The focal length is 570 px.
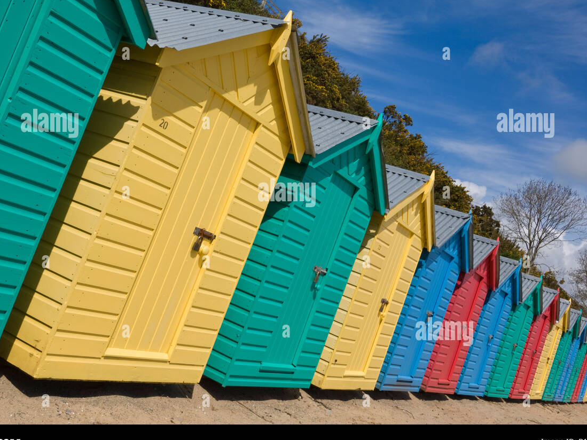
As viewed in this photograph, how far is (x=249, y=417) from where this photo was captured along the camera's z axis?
7393 mm

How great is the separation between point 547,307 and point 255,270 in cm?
1643

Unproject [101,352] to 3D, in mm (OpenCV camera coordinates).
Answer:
(-1894, 1305, 5643)

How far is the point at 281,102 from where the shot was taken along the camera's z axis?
23.4 ft

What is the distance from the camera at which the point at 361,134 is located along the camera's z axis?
28.7 feet

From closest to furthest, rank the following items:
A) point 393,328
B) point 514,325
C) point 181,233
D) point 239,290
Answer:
1. point 181,233
2. point 239,290
3. point 393,328
4. point 514,325

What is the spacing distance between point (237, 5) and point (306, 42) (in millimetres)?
3260

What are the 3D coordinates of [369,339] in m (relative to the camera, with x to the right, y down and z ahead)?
(1.43, 2.26, 10.85)

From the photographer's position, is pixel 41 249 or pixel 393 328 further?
pixel 393 328

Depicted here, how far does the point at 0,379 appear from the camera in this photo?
5.22 m

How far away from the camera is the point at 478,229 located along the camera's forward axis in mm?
34446

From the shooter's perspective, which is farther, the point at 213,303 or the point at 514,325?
the point at 514,325

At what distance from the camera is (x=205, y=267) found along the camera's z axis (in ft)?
21.7

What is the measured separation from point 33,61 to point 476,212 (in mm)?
34366

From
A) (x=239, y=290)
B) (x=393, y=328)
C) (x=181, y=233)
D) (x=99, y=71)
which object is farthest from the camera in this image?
(x=393, y=328)

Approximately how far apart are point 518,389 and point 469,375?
5539 mm

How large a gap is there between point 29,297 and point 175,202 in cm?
167

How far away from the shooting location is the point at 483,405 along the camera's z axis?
16865 mm

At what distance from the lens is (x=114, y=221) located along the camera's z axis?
211 inches

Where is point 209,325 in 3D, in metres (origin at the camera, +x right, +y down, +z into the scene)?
(-1.02, 1.29, 6.95)

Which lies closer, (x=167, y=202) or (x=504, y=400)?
(x=167, y=202)

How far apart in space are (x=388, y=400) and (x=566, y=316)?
45.8ft

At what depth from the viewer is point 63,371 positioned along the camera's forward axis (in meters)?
5.30
